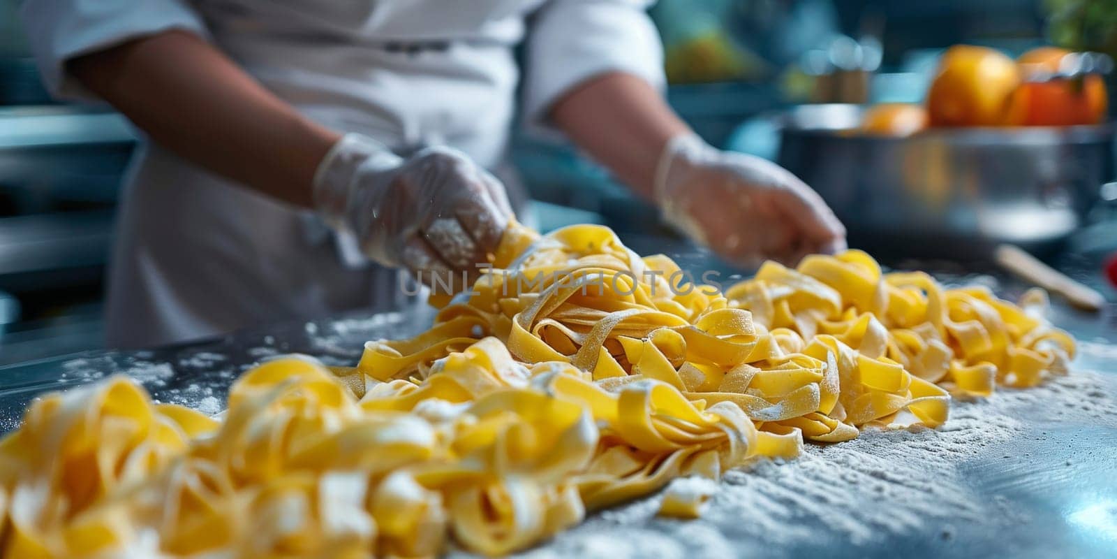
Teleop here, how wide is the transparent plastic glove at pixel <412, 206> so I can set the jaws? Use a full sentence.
The estimated width of the transparent plastic glove at pixel <412, 206> is 81 mm.
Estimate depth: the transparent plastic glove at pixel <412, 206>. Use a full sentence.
Looking through the camera, the transparent plastic glove at pixel <412, 206> is about 895 mm away.
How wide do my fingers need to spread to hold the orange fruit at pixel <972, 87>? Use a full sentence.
The physical width of the orange fruit at pixel <972, 87> comes out to 77 mm.
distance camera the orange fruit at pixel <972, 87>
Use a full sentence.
Seen from the camera, the orange fruit at pixel <972, 87> lies at a depth of 1185 mm.
